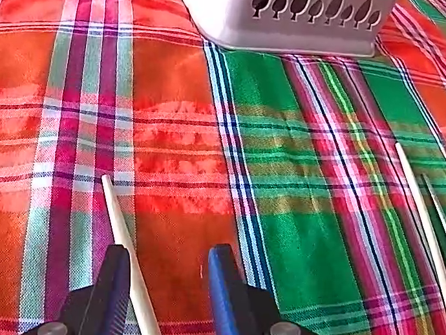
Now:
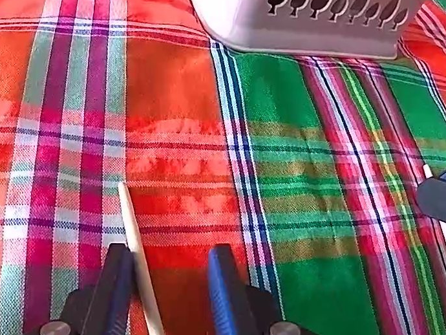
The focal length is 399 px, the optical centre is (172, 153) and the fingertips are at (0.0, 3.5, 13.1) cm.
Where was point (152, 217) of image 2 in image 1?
[155, 174]
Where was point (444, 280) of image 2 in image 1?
[416, 239]
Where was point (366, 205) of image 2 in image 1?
[340, 173]
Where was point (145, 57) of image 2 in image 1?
[148, 53]
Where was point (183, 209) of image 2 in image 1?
[180, 170]
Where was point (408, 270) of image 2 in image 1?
[380, 228]
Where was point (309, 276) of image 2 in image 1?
[288, 228]
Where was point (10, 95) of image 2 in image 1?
[36, 80]
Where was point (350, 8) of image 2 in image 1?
[326, 11]
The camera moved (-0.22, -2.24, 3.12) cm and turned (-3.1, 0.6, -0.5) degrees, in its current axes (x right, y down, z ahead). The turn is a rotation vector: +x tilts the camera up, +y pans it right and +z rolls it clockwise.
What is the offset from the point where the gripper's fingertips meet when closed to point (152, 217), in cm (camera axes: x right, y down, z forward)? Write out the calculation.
Same point in image 1: (155, 174)
Lens distortion: small
With the camera's turn undone = (155, 174) rotated by (3.1, -0.6, 0.5) degrees = (151, 152)
Disparity in y = 152 − 217 = -65 px
Pixels from centre = 152 − 153 = -1 px
Depth = (focal length × move down − pixels from centre × move ahead) / disparity = (399 × (-2.24) − (-1) × 3.12) / (-65) = (-893.76 − (-3.12)) / (-65) = -890.64 / (-65) = 13.7 cm
Right of the camera = (x − centre x) × depth / focal length = (152 − 172) × 13.7 / 399 = -0.7 cm
Down from the camera = (y − centre y) × depth / focal length = (217 − 153) × 13.7 / 399 = 2.2 cm
Offset = (right, down, depth) − fingertips = (-0.7, 2.2, 13.7) − (0.0, 3.5, 13.1) = (-0.7, -1.3, 0.6) cm
Would the fingertips close on that exact spot? maybe
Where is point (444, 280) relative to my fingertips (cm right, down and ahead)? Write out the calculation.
Same point in image 1: (416, 239)
Lens distortion: too large to triangulate
Estimated depth ≈ 14.5 cm
Right of the camera ≈ 12.5 cm
Down from the camera ≈ 5.9 cm
Offset = (right, down, depth) − fingertips = (12.5, 5.9, 14.5) − (0.0, 3.5, 13.1) = (12.5, 2.4, 1.4) cm
Would the fingertips close on that exact spot? no
